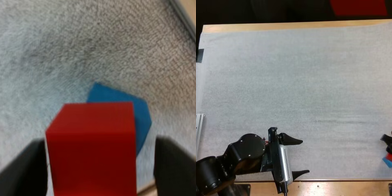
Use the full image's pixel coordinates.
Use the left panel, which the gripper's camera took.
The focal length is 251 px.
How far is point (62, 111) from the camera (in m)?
0.129
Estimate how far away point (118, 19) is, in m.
0.167
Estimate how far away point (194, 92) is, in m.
0.180
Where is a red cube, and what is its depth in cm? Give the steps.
Pixel: (91, 152)
Edges: (48, 150), (135, 149)
Size in the image = √((135 − 48)² + (150 − 149)²) = 87 px
True size ≈ 3.6 cm
Depth = focal length × true size ÷ size in the image = 251 × 3.6 ÷ 87 = 10.4 cm
